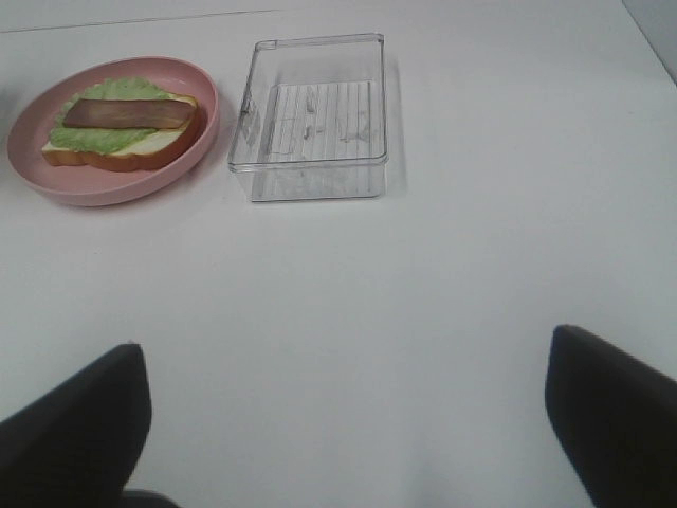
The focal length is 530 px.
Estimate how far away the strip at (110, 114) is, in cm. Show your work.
True size ≈ 12.0 cm
Endpoints: (67, 114), (190, 114)
Apparent size = 190 - 67 = 123 px
Distance = focal length × true size / apparent size = 530 × 12.0 / 123 = 51.7 cm
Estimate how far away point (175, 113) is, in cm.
51.0
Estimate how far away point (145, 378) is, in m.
0.117
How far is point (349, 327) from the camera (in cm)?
37.8
